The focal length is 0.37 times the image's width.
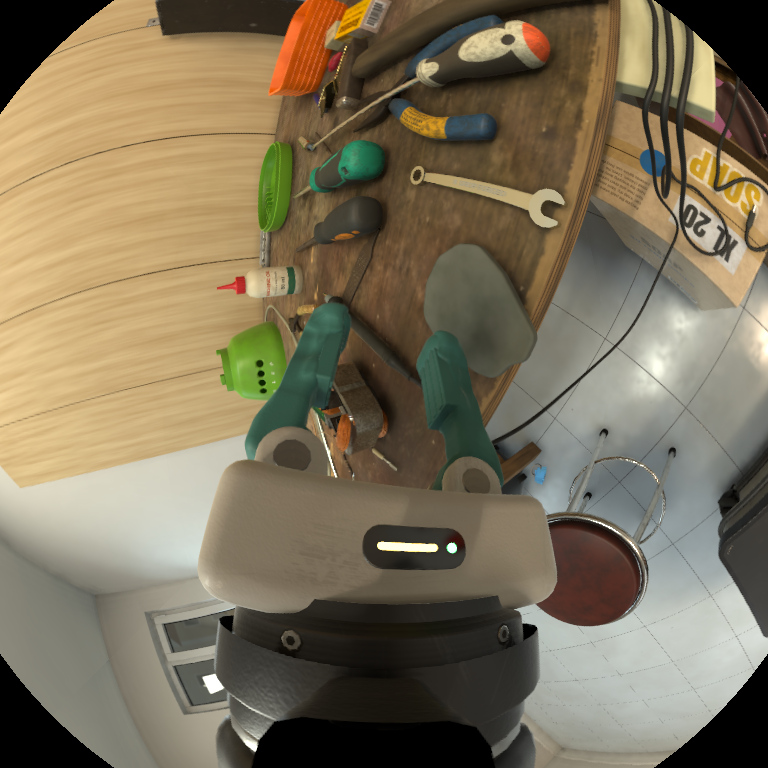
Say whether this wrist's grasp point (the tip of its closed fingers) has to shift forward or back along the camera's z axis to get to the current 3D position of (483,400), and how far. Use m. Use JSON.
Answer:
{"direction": "forward", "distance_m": 0.036}

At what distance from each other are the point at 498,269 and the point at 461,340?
4.6 centimetres

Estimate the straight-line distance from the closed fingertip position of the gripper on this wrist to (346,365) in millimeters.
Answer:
136

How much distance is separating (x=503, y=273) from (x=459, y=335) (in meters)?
0.044

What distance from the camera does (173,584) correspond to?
1312 millimetres

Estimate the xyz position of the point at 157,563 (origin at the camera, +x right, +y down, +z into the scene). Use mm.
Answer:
(-1407, 1115, 1099)

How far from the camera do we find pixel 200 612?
4.168 ft

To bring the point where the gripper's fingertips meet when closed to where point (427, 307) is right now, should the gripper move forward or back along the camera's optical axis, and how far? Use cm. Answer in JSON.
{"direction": "forward", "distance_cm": 4.9}

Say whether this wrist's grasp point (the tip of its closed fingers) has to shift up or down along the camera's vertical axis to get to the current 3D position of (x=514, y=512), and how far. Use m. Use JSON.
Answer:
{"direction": "down", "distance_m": 0.047}

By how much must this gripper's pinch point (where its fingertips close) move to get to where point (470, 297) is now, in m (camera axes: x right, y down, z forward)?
(0.045, -0.026, 0.019)

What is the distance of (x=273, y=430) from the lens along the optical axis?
2.65 inches

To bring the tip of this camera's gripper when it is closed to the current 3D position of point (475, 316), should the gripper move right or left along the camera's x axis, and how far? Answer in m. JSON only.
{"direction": "right", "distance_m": 0.047}

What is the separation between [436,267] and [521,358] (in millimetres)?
74

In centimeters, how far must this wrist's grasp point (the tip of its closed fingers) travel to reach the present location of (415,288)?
8.1

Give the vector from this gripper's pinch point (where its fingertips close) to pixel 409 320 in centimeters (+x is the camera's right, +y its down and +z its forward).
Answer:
(1.7, -2.6, 7.7)

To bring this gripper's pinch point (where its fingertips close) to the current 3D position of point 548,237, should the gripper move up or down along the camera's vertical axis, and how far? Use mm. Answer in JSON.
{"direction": "up", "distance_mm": 47}

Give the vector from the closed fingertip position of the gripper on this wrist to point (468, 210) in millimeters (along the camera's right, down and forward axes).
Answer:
(46, -77, 11)

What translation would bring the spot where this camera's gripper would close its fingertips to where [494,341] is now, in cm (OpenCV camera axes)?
(5.5, -0.2, 1.3)

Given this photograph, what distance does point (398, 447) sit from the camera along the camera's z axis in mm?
247

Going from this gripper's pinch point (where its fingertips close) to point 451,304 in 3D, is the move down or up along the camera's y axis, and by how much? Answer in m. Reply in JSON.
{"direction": "up", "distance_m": 0.026}
